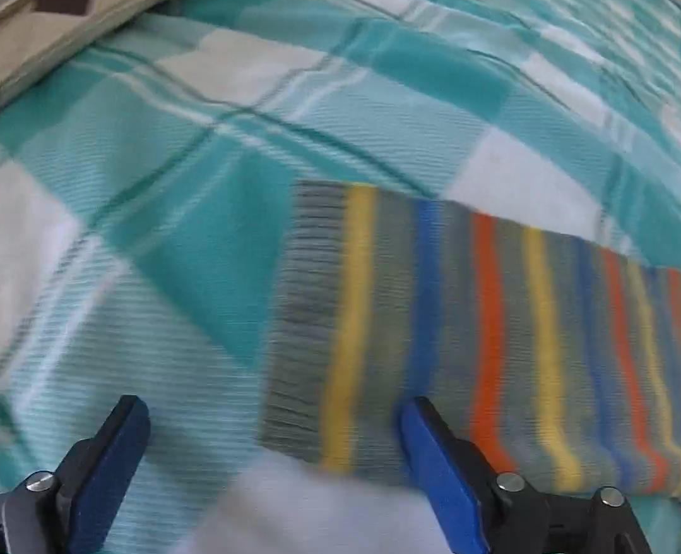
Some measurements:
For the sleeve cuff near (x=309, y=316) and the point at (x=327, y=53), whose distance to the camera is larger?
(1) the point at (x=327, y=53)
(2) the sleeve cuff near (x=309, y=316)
(1)
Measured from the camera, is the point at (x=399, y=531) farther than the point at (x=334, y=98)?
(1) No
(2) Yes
(1)
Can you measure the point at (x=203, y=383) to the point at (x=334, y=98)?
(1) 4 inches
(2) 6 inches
(2)
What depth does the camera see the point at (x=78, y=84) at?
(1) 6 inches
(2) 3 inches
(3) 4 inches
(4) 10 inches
(1)
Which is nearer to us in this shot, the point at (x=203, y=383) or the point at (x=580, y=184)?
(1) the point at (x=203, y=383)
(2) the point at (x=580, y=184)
(1)
